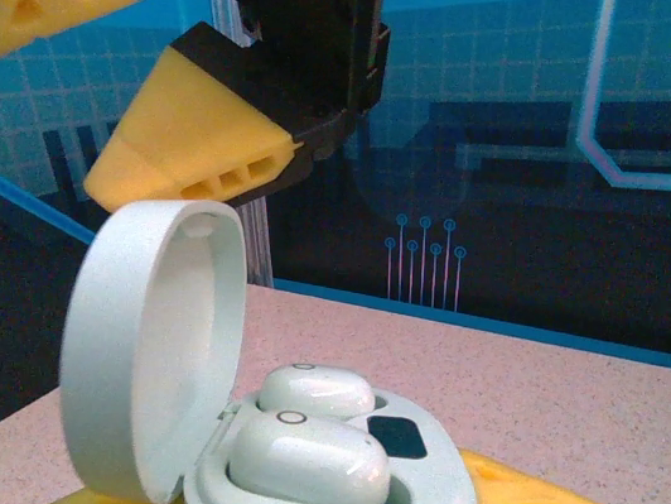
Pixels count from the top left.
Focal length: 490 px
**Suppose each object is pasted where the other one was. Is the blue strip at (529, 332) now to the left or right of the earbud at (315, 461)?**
left

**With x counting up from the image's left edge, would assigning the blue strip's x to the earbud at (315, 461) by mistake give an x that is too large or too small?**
too large

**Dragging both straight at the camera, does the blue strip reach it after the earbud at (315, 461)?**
yes

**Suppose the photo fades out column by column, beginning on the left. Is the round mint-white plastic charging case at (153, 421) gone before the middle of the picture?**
yes

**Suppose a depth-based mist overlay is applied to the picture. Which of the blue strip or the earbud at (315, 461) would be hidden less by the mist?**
the earbud

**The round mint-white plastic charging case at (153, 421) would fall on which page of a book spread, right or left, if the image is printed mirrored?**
right

